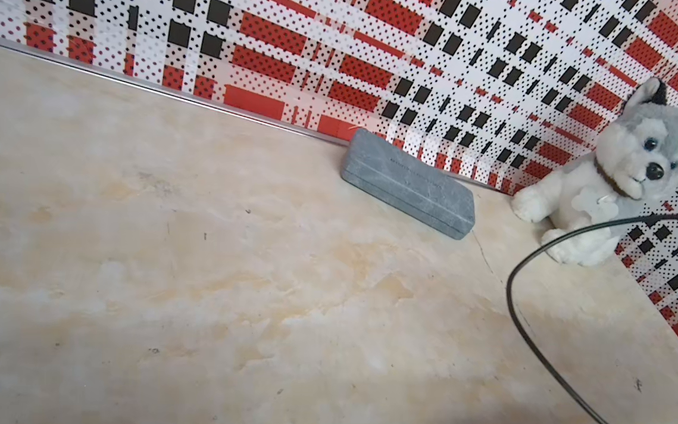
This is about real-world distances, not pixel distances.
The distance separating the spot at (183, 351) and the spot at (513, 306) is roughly 0.340 metres.
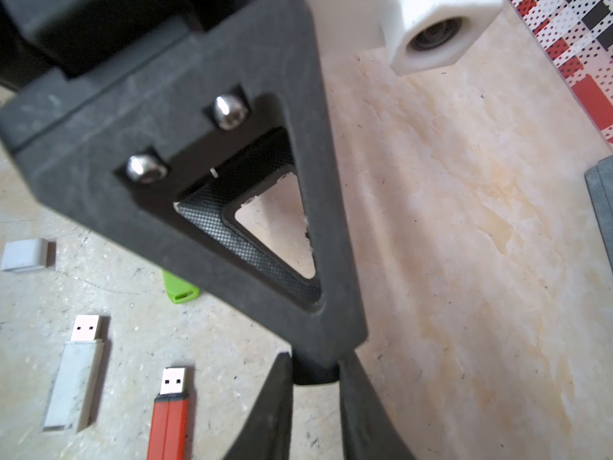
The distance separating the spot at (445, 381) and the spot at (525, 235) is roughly 0.146 metres.
